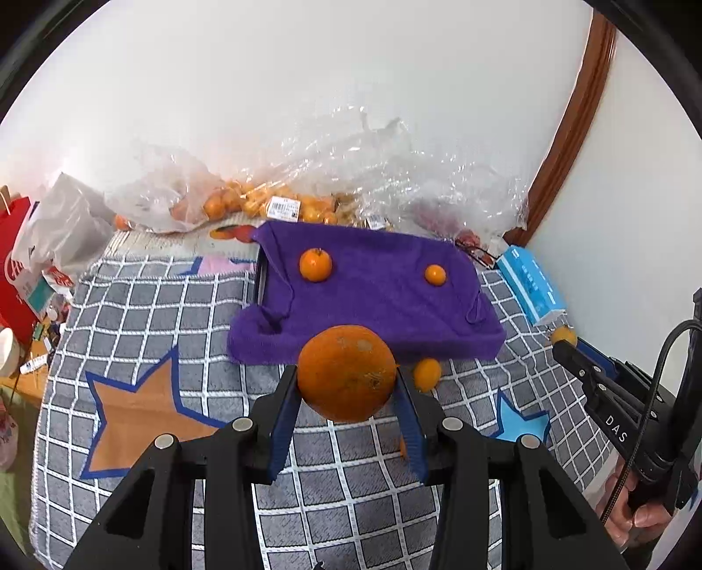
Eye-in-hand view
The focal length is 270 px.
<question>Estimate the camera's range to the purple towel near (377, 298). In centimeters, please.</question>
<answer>36.2</answer>
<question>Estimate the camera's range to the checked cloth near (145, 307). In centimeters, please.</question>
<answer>27.3</answer>
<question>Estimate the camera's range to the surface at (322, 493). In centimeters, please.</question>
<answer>19.3</answer>
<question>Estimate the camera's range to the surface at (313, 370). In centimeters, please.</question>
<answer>9.8</answer>
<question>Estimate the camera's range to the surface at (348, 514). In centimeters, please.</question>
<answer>18.4</answer>
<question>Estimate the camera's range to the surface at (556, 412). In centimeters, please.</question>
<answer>29.6</answer>
